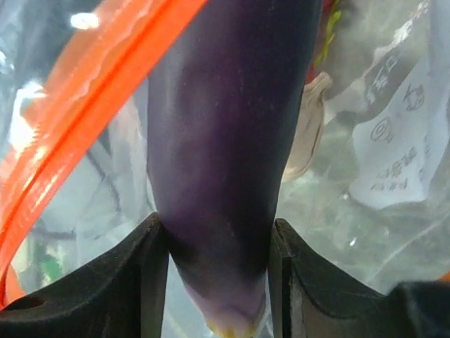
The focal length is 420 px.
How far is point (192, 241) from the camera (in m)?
0.122
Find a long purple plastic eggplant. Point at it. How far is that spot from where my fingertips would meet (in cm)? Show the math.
Where the fingertips would meet: at (221, 224), depth ~ 14.9 cm
Long purple plastic eggplant: at (225, 81), depth ~ 9.3 cm
Ahead = object depth - fingertip depth = 9.3 - 14.9 = -5.6 cm
Right of the fingertips ~ 0.3 cm
Down from the fingertips ~ -3.8 cm
Total distance = sqrt(ahead**2 + right**2 + down**2) = sqrt((-5.6)**2 + 0.3**2 + (-3.8)**2) = 6.8 cm
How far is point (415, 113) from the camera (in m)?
0.198
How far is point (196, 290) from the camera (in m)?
0.138
